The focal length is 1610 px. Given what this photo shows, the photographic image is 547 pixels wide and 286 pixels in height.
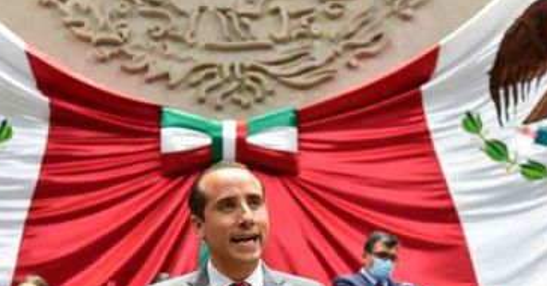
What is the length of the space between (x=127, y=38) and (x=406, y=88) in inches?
52.1

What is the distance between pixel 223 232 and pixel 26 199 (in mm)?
3889

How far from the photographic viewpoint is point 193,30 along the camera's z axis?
755 cm

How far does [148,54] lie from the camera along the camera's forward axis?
7537 mm

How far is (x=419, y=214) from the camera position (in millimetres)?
7234

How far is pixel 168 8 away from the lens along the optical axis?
758 cm

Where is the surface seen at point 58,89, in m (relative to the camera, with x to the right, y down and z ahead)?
(-0.99, -0.25, 7.35)

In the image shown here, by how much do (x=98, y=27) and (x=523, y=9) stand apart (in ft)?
6.48

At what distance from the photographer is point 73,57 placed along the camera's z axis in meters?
7.51

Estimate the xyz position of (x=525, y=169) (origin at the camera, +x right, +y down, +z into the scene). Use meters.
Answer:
(1.14, 0.12, 7.30)

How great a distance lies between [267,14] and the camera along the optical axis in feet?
24.9

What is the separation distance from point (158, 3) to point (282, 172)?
1.01m

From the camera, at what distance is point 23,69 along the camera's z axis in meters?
7.33

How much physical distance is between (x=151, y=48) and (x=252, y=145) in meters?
0.69

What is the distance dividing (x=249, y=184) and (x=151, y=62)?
13.4 feet

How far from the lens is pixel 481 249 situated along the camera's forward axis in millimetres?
7181

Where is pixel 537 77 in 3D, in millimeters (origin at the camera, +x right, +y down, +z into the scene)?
(1211, -301, 7405)

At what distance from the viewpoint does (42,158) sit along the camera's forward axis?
23.8ft
